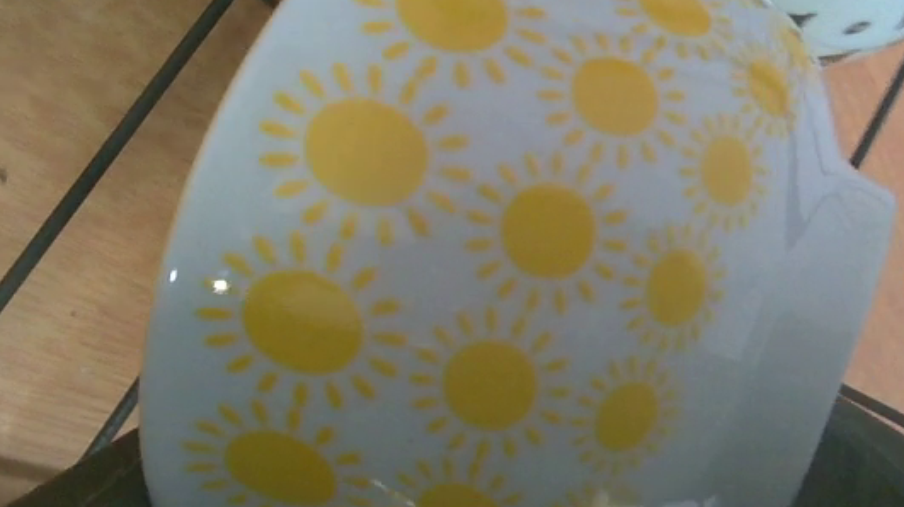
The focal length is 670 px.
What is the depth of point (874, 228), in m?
0.080
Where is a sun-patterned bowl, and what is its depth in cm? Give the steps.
Location: (530, 240)
Edges: (204, 142), (838, 382)
Apparent size = √((838 − 204)² + (382 − 142)²) = 678 px
Actual size ≈ 7.4 cm
Depth = focal length × actual size ÷ apparent size = 670 × 7.4 ÷ 678 = 7.3 cm
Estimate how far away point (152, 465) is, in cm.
6.5
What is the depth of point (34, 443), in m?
0.126
